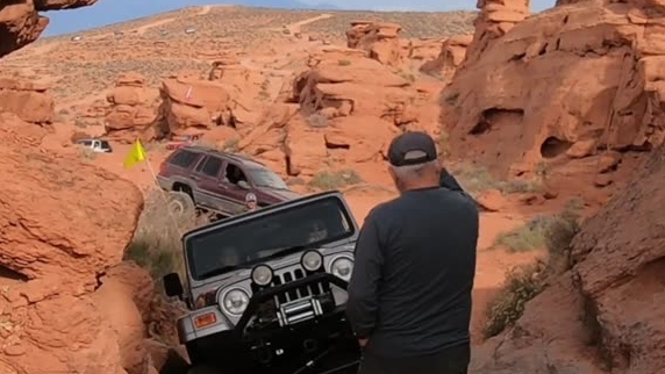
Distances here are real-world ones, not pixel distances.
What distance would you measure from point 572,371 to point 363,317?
2.54 meters

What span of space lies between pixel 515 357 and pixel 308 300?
4.93 ft

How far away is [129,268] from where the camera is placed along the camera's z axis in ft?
22.2

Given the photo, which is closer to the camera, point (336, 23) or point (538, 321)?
point (538, 321)

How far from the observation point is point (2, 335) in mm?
4847

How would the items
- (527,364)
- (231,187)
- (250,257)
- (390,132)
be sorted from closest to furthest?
1. (527,364)
2. (250,257)
3. (231,187)
4. (390,132)

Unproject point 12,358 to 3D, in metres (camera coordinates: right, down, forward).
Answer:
(-1.37, 0.74, 4.81)

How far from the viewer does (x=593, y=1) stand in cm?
2456

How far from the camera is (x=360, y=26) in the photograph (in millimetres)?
41572

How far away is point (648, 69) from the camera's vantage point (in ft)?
67.7

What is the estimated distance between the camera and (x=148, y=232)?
43.2 ft

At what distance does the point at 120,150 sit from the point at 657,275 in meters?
28.2

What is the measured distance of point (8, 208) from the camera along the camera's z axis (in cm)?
490

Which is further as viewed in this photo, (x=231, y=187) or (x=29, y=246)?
(x=231, y=187)

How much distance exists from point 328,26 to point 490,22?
45441mm

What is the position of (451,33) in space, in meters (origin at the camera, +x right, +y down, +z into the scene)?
(6.94, -8.94, 62.25)

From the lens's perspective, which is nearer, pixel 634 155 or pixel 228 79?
pixel 634 155

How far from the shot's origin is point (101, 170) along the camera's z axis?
566cm

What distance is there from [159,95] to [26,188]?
32.2 m

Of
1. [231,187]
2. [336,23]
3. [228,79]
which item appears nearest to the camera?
[231,187]

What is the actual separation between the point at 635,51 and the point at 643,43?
0.23 metres

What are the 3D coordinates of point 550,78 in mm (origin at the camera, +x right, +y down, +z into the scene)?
(4784, -2394, 23286)

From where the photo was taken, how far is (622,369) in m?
6.37
